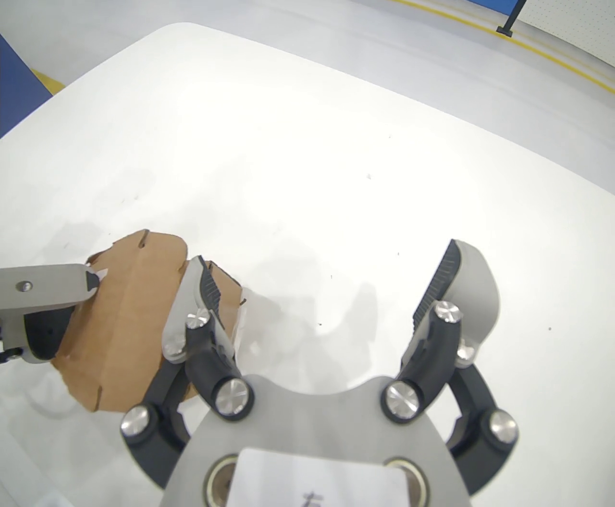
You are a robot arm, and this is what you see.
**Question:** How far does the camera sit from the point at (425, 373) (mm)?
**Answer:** That's 61 mm.

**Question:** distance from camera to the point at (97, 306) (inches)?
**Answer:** About 4.6 in.

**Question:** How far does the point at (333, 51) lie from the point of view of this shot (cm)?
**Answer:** Maybe 161.0 cm.

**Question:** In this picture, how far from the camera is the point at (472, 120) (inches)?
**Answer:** Somewhere near 53.7 in.

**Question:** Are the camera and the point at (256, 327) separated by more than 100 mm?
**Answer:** Yes.

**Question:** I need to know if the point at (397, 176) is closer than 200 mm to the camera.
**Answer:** No.

